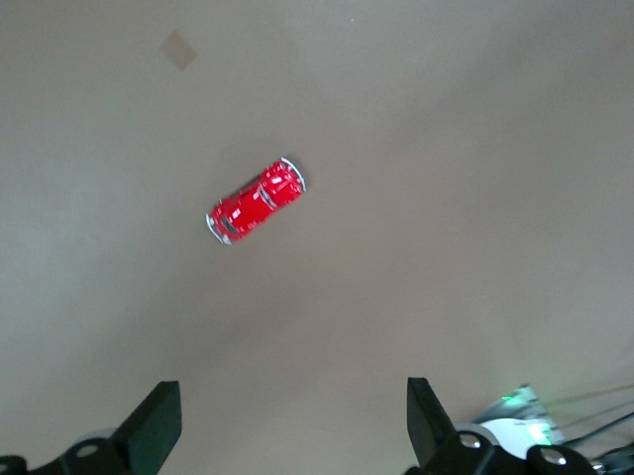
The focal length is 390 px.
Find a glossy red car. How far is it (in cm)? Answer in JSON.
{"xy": [239, 213], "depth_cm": 41.8}
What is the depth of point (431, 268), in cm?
50.0
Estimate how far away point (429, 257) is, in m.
0.493
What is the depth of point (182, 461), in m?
0.547
